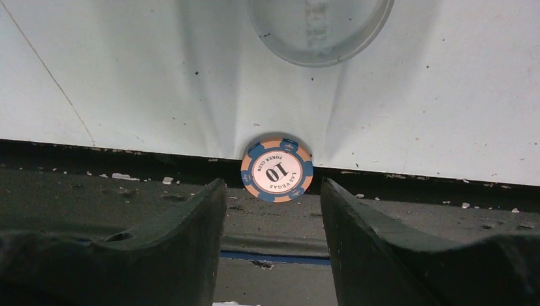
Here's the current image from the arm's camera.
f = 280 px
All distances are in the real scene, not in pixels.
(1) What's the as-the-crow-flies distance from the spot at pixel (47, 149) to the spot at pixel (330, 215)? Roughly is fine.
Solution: They're about 16 cm apart.
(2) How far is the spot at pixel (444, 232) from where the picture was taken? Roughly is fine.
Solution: The spot at pixel (444, 232) sits about 18 cm away.
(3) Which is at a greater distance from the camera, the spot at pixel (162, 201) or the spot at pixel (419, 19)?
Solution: The spot at pixel (162, 201) is further away.
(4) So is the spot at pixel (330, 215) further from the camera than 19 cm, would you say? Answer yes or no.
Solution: no
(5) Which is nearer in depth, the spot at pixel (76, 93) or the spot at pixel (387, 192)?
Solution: The spot at pixel (76, 93) is the nearer one.
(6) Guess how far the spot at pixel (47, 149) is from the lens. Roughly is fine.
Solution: Approximately 16 cm.
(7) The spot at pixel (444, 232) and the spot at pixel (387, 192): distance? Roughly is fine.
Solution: Looks like 5 cm.
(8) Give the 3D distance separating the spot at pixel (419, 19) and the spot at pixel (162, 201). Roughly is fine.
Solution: Just about 16 cm.
